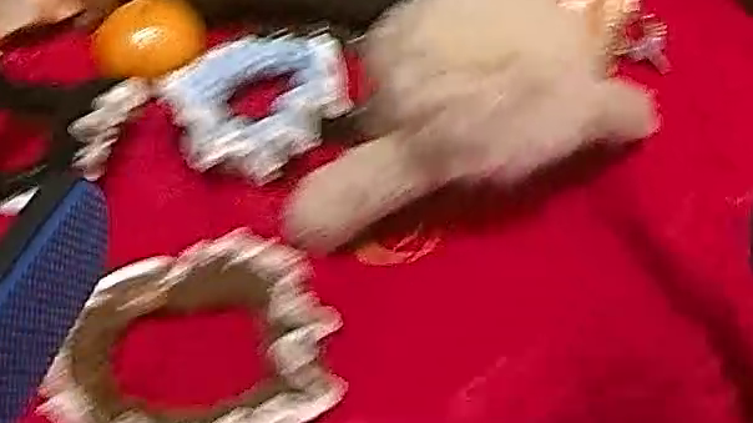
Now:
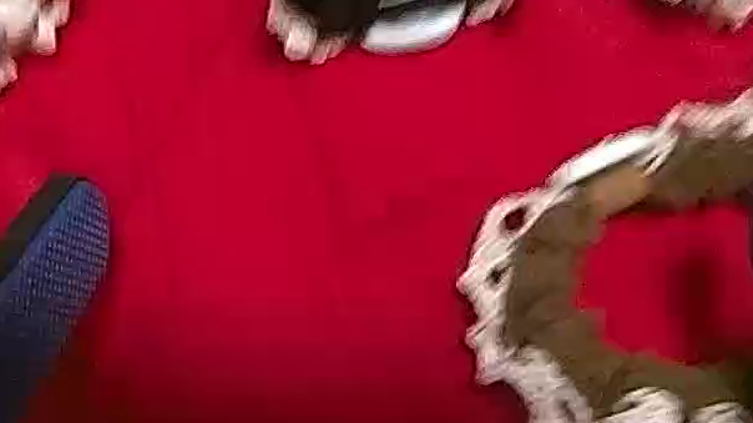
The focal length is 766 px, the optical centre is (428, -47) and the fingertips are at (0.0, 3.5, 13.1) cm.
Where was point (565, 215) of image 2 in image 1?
[99, 315]
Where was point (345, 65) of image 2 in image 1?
out of view
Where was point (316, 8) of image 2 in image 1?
out of view
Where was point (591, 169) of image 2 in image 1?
[107, 286]
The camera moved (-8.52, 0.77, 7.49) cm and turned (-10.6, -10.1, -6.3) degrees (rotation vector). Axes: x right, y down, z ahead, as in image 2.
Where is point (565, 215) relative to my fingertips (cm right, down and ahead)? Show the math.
Same point in image 1: (99, 315)
Lens distortion: too large to triangulate
Depth ≈ 12.3 cm
Right of the camera ≈ 2.3 cm
Down from the camera ≈ 4.5 cm
Offset = (right, down, depth) - fingertips = (2.3, 4.5, 12.3) - (0.0, 3.5, 13.1) = (2.3, 1.0, -0.8) cm
Would closing now pinch that exact spot? maybe
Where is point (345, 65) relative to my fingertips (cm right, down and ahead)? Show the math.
Same point in image 1: out of view, so can't triangulate
Depth ≈ 15.4 cm
Right of the camera = (x - centre x) × depth / focal length = (345 - 428) × 15.4 / 766 = -1.7 cm
Down from the camera = (y - centre y) × depth / focal length = (65 - (-47)) × 15.4 / 766 = 2.3 cm
Offset = (right, down, depth) - fingertips = (-1.7, 2.3, 15.4) - (0.0, 3.5, 13.1) = (-1.7, -1.2, 2.3) cm
Would closing now pinch that exact spot? no
